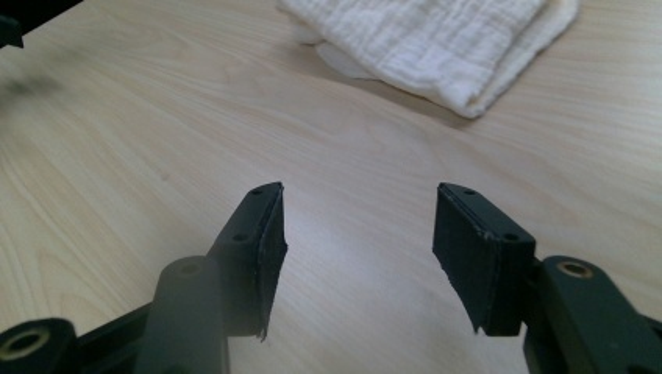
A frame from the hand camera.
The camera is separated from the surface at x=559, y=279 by 2.4in.
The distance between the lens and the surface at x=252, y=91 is 9.8in.
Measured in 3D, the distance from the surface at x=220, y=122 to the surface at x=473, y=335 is 7.8in.
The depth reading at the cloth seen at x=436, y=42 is 7.9in.
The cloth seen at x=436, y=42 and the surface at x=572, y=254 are 5.3in apart.
